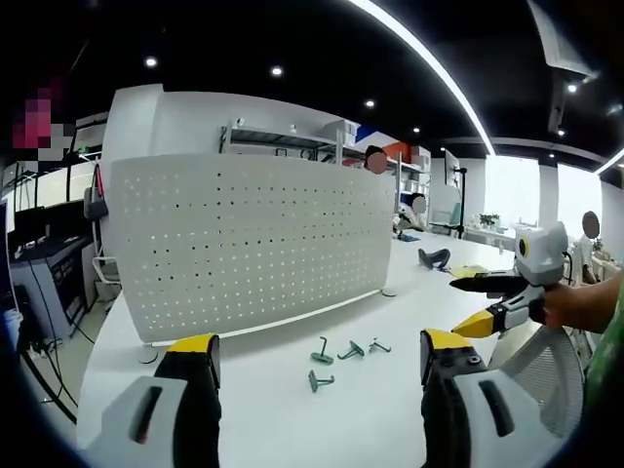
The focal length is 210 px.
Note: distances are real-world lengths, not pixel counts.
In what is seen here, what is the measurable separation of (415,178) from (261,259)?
4.930 m

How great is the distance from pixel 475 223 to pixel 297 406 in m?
3.716

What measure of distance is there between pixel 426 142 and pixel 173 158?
5.814 meters

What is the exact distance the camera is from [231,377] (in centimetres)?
27.4

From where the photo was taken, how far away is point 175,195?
0.946ft

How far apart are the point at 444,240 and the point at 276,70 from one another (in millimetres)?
2607

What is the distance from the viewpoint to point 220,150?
2.345m

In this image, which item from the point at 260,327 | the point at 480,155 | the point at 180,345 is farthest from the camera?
the point at 480,155

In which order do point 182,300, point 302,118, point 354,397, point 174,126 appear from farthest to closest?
point 302,118 > point 174,126 > point 182,300 > point 354,397

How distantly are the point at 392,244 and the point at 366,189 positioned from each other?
0.932 metres

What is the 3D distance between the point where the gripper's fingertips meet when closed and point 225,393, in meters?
0.268

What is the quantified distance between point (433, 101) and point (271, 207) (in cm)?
385.4

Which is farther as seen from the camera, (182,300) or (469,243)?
(469,243)

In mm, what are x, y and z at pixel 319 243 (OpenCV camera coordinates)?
(6, 10, 474)

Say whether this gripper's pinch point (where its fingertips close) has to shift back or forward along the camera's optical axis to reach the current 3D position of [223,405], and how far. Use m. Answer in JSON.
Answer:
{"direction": "forward", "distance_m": 0.088}

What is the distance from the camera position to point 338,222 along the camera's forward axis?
49.6cm

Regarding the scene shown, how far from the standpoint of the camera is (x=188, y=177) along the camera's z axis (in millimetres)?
294

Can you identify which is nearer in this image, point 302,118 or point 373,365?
point 373,365

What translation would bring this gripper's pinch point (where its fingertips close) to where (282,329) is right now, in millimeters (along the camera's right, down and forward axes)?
(-77, 157, 316)

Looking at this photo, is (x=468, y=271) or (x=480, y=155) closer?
(x=468, y=271)

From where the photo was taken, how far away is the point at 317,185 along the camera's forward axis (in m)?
0.442

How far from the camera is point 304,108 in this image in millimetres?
2909

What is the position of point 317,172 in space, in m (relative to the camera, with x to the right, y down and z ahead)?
(0.001, -0.146, 0.435)

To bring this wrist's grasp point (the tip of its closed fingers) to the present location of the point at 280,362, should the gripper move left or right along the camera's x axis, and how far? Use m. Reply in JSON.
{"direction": "left", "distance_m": 0.066}

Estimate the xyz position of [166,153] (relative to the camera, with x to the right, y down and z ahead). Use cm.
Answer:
(-189.9, -107.6, 192.1)

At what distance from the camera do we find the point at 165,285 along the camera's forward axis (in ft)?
0.983

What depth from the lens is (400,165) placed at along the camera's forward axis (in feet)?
11.081
